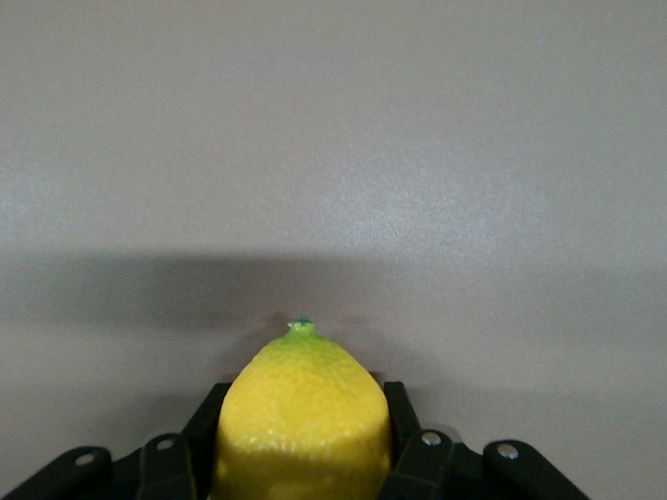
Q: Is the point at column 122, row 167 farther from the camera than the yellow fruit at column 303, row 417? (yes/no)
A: yes
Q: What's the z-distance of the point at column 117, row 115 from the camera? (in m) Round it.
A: approximately 0.15 m
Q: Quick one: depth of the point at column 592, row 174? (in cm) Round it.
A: approximately 16 cm
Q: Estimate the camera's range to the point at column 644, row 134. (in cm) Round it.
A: approximately 16 cm
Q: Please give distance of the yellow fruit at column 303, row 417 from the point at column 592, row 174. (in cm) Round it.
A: approximately 14 cm
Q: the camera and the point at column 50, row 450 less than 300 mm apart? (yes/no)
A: yes
